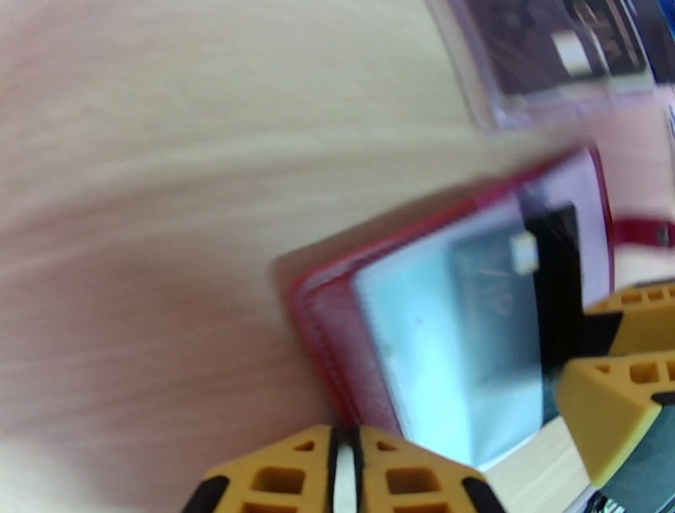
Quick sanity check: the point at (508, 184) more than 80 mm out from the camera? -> Yes
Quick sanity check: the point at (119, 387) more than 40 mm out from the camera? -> Yes
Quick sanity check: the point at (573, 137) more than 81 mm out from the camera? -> Yes
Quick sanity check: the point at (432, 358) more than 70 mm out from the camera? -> Yes
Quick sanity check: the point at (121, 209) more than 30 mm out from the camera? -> Yes
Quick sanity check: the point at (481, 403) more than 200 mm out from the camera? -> No
